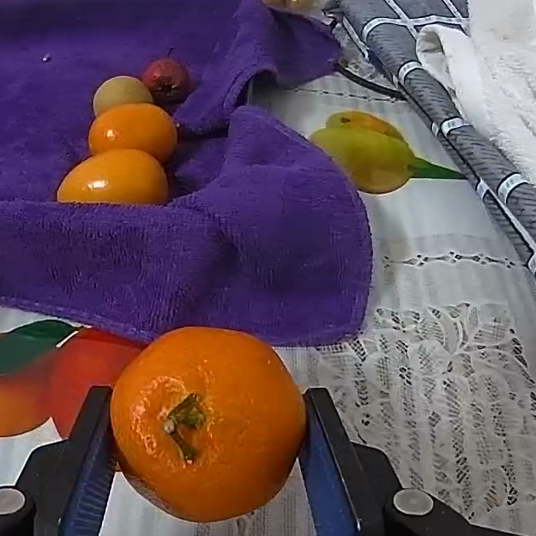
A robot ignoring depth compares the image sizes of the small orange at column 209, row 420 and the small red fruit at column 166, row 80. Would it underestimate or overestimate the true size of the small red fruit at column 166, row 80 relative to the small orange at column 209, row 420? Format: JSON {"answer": "underestimate"}
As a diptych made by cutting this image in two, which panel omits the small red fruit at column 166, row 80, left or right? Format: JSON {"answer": "right"}
